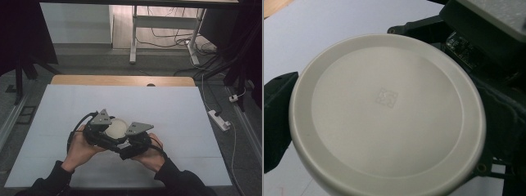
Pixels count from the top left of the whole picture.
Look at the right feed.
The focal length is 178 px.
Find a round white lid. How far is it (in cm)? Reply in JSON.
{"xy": [387, 110], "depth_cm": 7.4}
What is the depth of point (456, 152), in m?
0.066
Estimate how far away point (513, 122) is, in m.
0.066
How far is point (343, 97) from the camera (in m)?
0.076
